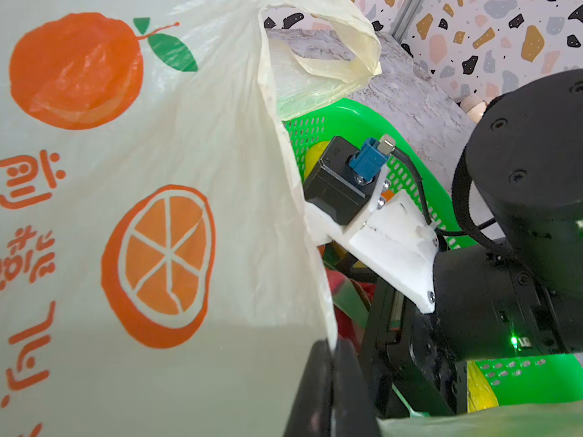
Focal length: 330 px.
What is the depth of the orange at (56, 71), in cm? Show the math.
Physical size ≈ 6.8 cm
Edges: (9, 71), (142, 71)
Size in the image = 142 - 9 = 133 px
Distance from the camera = focal length × physical size / size in the image = 330 × 6.8 / 133 = 16.9 cm
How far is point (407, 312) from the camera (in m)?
0.178
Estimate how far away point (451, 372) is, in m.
0.189
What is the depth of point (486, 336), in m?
0.171
